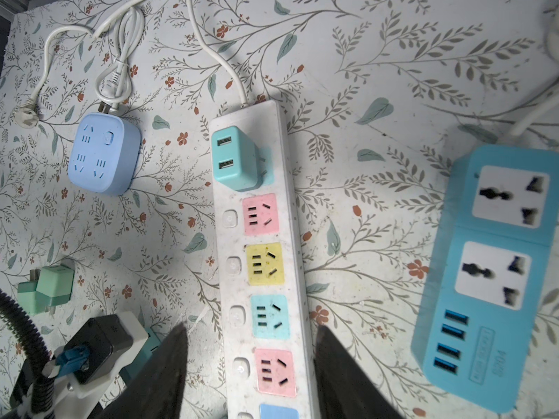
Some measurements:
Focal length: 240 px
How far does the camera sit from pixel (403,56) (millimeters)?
~226 millimeters
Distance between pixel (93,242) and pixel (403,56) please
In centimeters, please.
~42.9 centimeters
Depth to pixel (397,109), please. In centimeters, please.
~22.4 centimeters
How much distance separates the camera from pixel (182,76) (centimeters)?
~29.1 centimeters
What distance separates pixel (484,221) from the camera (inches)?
~6.9 inches
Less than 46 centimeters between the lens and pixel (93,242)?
yes
